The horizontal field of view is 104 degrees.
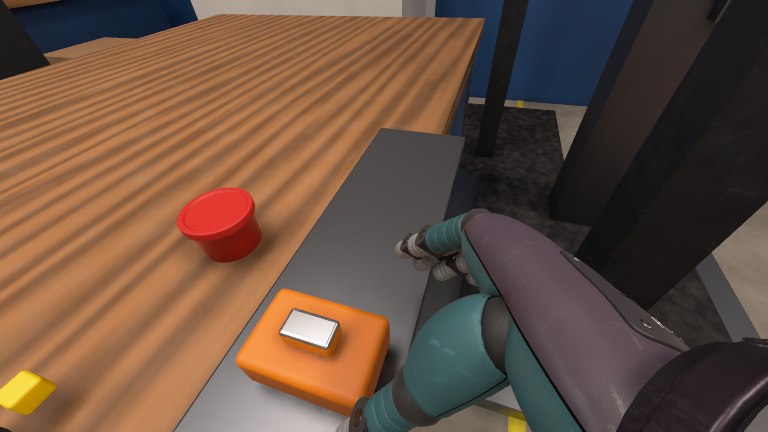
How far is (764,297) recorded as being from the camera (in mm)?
1167

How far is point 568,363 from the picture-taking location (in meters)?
0.07

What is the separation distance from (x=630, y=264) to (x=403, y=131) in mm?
672

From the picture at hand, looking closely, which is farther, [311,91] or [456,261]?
[311,91]

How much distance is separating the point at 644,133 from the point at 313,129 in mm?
1078

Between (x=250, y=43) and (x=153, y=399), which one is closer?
(x=153, y=399)

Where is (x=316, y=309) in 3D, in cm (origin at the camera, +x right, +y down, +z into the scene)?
(-4.8, 6.7, 21.5)

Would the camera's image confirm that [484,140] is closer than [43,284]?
No

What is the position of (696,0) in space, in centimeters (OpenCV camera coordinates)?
(77.9, -53.7, 74.9)

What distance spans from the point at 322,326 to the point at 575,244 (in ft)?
4.27

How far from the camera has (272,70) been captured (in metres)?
0.77

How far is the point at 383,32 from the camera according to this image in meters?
1.01

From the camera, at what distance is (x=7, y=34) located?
153.2cm

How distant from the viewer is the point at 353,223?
33.8cm

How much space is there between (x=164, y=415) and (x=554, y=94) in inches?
115.17

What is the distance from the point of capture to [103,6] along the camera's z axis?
233.4cm

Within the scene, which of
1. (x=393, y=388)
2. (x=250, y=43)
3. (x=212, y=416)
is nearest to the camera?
(x=393, y=388)

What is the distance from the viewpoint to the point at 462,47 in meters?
0.84

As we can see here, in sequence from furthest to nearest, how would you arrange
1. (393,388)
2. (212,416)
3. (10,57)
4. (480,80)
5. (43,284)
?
(480,80) > (10,57) > (43,284) > (212,416) > (393,388)

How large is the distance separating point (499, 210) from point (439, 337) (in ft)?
4.50

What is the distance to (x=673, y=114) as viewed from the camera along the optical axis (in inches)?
23.71

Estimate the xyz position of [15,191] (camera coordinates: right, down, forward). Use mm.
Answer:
(-527, -35, 430)

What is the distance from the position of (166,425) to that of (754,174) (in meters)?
0.89
